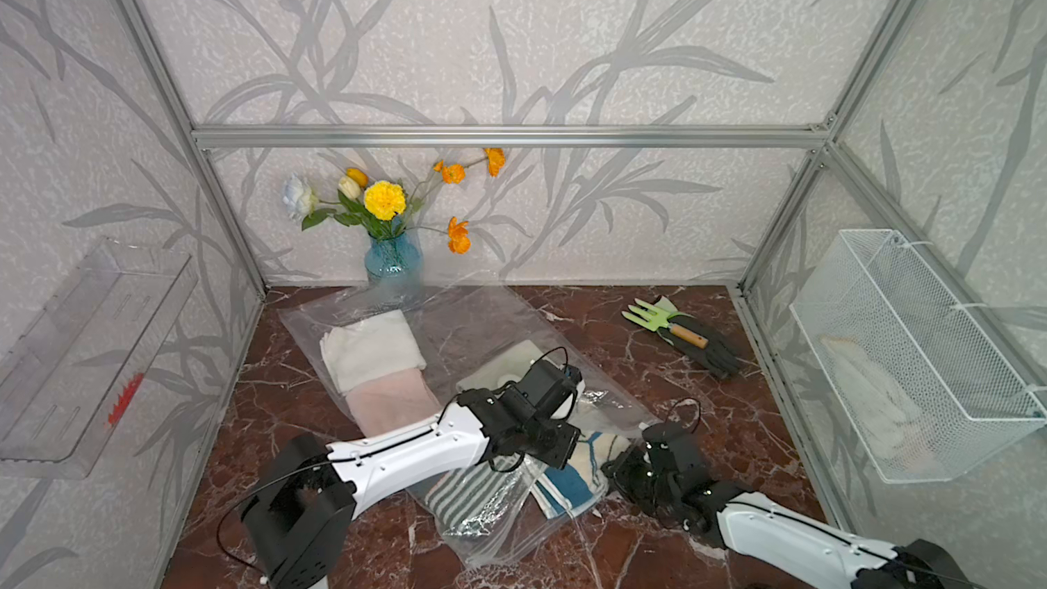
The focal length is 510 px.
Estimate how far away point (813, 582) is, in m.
0.517
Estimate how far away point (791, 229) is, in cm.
110.9
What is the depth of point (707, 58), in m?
0.876
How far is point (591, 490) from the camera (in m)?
0.871
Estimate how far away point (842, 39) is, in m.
0.851
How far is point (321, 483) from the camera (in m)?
0.498
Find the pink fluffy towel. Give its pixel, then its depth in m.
(394, 400), 1.006 m
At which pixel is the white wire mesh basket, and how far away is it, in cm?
(942, 404), 61.0 cm
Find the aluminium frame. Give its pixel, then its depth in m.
(827, 146), 0.956 m
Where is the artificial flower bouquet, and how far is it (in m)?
(382, 208), 0.922 m
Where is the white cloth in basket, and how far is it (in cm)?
(897, 430), 73.9 cm
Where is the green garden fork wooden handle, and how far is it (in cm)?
(679, 332), 111.9 cm
